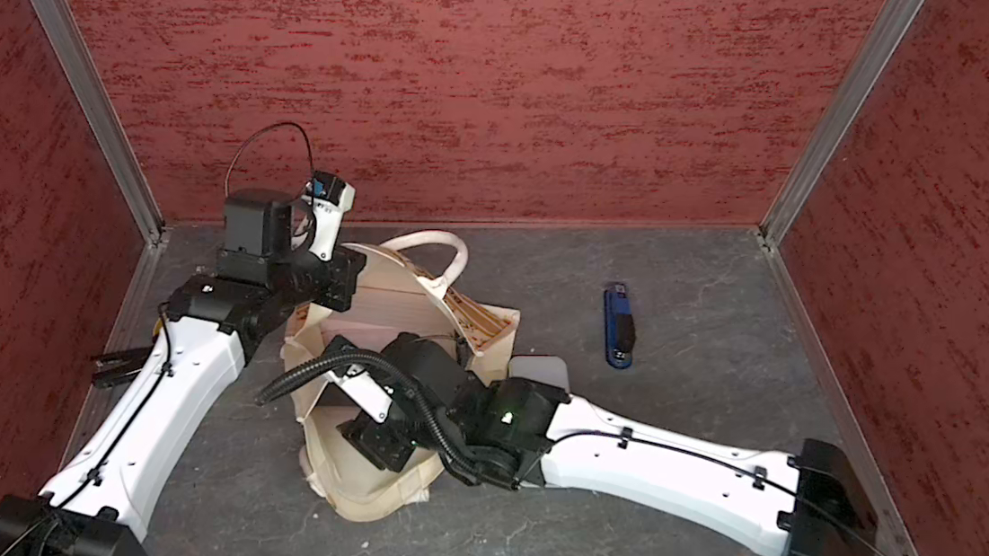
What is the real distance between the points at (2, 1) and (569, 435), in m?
0.892
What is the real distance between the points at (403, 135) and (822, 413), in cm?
79.5
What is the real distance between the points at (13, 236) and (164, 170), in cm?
34.5
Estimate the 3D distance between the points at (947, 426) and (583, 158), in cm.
64.8
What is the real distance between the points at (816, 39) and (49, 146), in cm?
114.5
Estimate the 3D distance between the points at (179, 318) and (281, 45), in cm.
57.4
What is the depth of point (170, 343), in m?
0.534
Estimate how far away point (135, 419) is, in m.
0.478
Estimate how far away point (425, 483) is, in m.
0.789
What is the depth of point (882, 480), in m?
0.976
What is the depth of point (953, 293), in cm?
84.5
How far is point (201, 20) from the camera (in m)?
0.944
